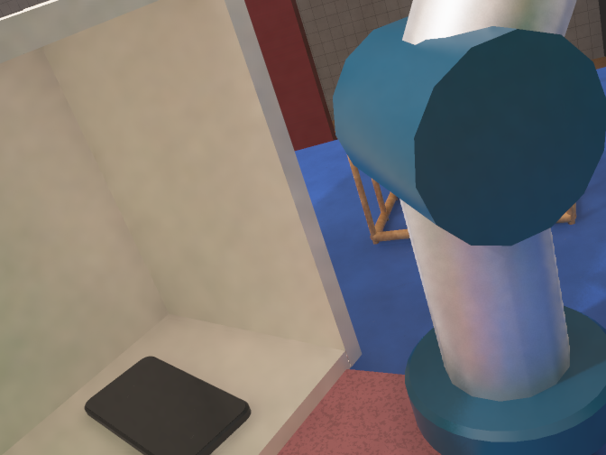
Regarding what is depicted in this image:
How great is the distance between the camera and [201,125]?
1.513ft

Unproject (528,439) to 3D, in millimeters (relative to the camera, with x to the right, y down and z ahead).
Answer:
(123, 115, 353)

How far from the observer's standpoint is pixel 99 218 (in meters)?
0.575

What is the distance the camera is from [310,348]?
0.518 metres

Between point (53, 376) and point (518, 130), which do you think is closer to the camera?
point (518, 130)

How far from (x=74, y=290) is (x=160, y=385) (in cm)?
11.6

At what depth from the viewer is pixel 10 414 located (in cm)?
52.2

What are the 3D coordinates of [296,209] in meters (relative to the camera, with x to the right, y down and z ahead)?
(-0.005, -0.012, 0.449)

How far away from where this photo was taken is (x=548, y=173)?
30.4 centimetres

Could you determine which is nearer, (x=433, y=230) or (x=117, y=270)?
(x=433, y=230)

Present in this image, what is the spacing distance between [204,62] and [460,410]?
27.1cm

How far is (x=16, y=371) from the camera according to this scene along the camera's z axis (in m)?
0.524

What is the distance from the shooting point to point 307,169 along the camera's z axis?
92.6cm

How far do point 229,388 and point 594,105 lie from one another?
33.4cm

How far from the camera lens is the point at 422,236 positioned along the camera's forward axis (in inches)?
13.78

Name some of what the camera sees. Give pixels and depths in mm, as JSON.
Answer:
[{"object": "phone", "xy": [167, 410], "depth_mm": 490}]

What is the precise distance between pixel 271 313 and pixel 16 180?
0.754 ft
